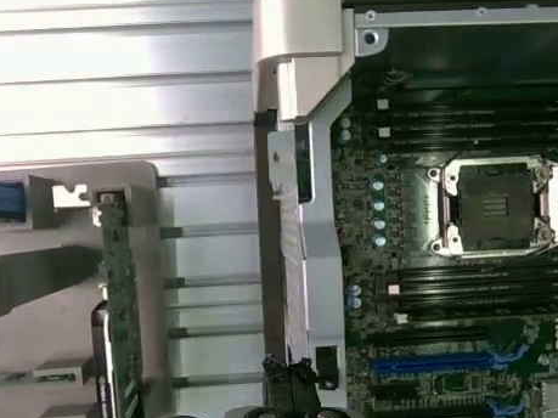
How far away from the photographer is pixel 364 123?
364 millimetres

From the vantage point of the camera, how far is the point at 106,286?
0.944 feet

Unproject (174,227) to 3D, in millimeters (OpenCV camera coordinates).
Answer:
(-82, 15, 375)

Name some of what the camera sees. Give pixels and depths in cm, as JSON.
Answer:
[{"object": "gpu", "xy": [118, 326], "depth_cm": 30.0}]

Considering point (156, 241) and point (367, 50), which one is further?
point (156, 241)

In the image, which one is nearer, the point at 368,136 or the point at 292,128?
the point at 292,128

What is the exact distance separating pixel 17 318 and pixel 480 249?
1.184 feet

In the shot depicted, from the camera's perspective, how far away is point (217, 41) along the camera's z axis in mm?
379

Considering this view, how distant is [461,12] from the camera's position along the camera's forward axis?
0.218 meters

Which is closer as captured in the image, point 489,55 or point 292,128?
point 292,128

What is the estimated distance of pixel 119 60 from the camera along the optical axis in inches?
14.75

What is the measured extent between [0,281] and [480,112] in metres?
0.339

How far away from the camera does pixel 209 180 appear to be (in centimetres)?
37.7

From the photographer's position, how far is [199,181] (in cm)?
37.7

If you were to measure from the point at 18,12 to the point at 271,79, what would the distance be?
25.0 cm

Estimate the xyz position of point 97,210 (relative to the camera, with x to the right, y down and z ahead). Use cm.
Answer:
(-11.0, 0.1, 28.9)

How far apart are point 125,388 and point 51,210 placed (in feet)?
0.471

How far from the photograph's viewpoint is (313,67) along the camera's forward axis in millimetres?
215
